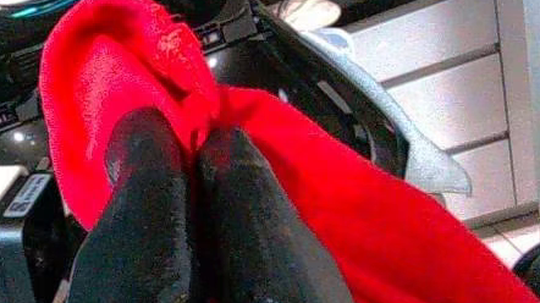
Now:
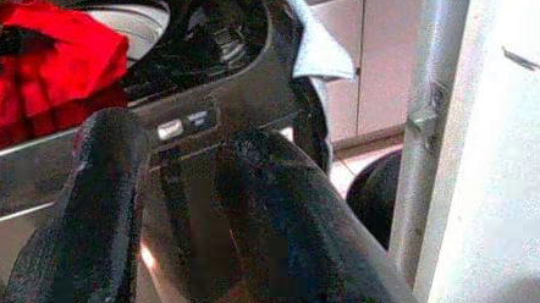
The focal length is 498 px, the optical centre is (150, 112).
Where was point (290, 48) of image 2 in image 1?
[396, 165]
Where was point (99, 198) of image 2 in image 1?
on the gripper
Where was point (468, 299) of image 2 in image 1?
out of view
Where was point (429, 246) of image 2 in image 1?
out of view
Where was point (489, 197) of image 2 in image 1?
out of view
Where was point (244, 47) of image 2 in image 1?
hidden
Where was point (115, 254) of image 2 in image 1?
on the gripper
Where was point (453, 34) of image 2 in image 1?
out of view
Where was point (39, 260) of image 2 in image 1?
on the gripper
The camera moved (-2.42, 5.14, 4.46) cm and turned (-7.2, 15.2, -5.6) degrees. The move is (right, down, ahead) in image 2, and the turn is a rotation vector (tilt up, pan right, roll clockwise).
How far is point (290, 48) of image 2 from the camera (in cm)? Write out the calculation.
Same point in image 1: (396, 165)
Lens distortion: small
Corrected for the turn = (396, 165) rotated by (7.2, -15.2, 5.6) degrees = (244, 116)
Shift in y = 116 − 48 = 68 px
Pixels from centre = 116 − 112 = 4 px
Depth = (focal length × move down − pixels from centre × move ahead) ÷ shift = (498 × 5.14 − 4 × 4.46) ÷ 68 = (2559.72 − 17.84) ÷ 68 = 2541.88 ÷ 68 = 37.4 cm
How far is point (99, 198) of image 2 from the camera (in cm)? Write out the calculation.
Same point in image 1: it moves with the camera, so can't triangulate
Depth by eye ≈ 7.2 cm
